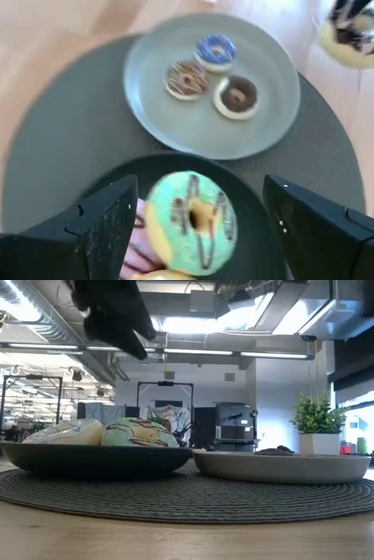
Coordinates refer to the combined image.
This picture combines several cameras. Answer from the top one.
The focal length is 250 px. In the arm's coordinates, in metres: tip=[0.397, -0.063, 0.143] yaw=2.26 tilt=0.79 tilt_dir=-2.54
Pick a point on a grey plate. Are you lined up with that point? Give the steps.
Grey plate: at (153, 117)
Going straight down, the gripper lands at: (173, 218)
Error right in the picture ≈ -0.018 m
Error up in the picture ≈ 0.116 m
Picture right, in the arm's axes = (cos(yaw), sin(yaw)) = (cos(2.26), sin(2.26)) = (-0.636, 0.772)
Picture up, in the arm's axes = (-sin(yaw), cos(yaw)) = (-0.772, -0.636)
Move = error right × picture right + error up × picture up = -0.018 × (-0.636, 0.772) + 0.116 × (-0.772, -0.636) = (-0.078, -0.088) m
Target = tip + move = (0.397, -0.063) + (-0.078, -0.088) = (0.319, -0.151) m
Length of the move = √((-0.078)² + (-0.088)²) = 0.118 m
Lined up (within 0.02 m)? 0.118 ≥ 0.02, so no
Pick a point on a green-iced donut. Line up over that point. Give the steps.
Green-iced donut: at (192, 222)
Going straight down, the gripper lands at: (173, 218)
Error right in the picture ≈ 0.015 m
Error up in the picture ≈ -0.002 m
Picture right, in the arm's axes = (cos(yaw), sin(yaw)) = (cos(2.26), sin(2.26)) = (-0.636, 0.772)
Picture up, in the arm's axes = (-sin(yaw), cos(yaw)) = (-0.772, -0.636)
Move = error right × picture right + error up × picture up = 0.015 × (-0.636, 0.772) + (-0.002) × (-0.772, -0.636) = (-0.008, 0.013) m
Target = tip + move = (0.397, -0.063) + (-0.008, 0.013) = (0.389, -0.050) m
Length of the move = √((-0.008)² + 0.013²) = 0.015 m
Lined up already (within 0.02 m)? 0.015 < 0.02, so yes
